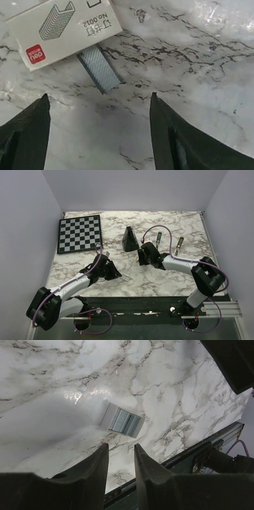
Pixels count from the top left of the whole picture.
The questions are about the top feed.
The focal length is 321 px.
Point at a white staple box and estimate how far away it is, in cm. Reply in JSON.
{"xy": [64, 22], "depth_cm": 16.2}
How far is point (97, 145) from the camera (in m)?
0.184
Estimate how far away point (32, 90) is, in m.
0.184
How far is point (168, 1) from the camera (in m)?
0.170
